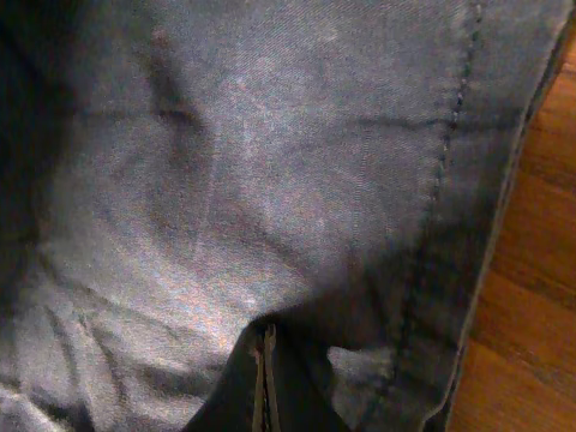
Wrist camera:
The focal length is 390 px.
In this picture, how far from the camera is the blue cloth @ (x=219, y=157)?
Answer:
9.9 cm
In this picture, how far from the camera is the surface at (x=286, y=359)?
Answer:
7.7 cm
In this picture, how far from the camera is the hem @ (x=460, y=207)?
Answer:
7.7 cm
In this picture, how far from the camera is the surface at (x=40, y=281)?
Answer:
13.2 cm
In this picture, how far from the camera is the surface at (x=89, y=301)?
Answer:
12.3 cm
